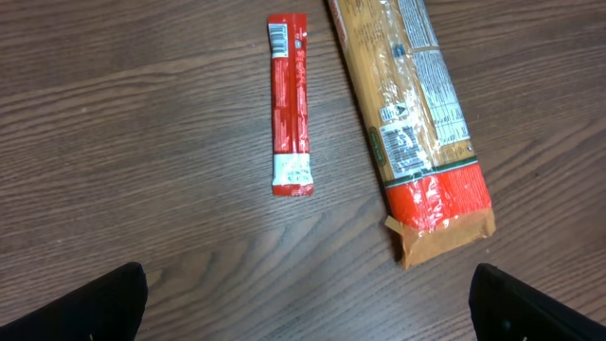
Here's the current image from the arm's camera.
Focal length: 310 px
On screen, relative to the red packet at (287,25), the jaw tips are lower.
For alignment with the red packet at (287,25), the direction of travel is left.
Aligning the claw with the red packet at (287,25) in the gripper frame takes 1.4 centimeters left and 6.9 centimeters up.
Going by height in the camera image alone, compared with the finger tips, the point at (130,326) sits lower.
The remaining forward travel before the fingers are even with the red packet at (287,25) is 22.1 centimeters.
